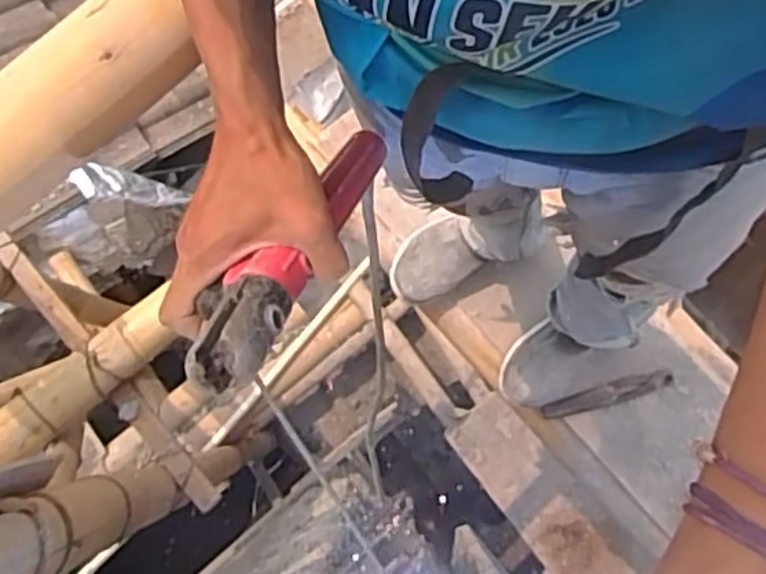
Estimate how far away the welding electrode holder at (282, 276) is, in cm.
47.6
